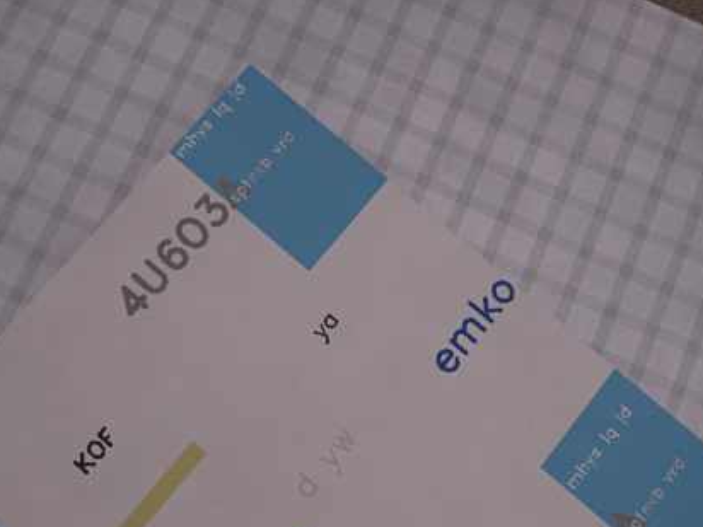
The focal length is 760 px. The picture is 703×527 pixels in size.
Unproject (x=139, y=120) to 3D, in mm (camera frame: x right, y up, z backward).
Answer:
(-85, 57, -301)

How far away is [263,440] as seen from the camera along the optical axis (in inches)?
11.40

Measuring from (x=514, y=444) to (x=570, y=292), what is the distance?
6.4 cm

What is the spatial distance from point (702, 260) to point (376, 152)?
14.0 cm

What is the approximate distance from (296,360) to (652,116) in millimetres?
179

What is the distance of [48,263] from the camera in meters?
0.290

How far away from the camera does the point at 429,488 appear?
0.963 ft

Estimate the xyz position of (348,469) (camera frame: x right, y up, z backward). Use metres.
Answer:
(-0.001, -0.078, -0.291)

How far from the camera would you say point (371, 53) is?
0.314 meters

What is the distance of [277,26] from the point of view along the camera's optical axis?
31.2 centimetres

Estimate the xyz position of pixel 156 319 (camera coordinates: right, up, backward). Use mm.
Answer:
(-75, -22, -291)

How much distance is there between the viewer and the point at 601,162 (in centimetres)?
31.8

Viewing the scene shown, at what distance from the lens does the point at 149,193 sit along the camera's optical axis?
0.297m

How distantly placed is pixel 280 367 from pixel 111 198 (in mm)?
93

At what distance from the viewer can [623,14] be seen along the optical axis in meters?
0.328

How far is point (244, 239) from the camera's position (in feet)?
0.980
